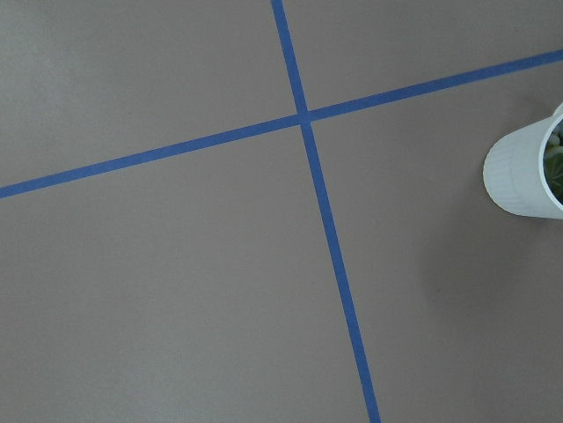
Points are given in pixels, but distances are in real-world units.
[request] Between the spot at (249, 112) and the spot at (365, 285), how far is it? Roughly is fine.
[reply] roughly 8 in
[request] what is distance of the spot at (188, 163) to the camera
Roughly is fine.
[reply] roughly 15 in
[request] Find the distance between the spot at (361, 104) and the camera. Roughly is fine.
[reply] roughly 15 in
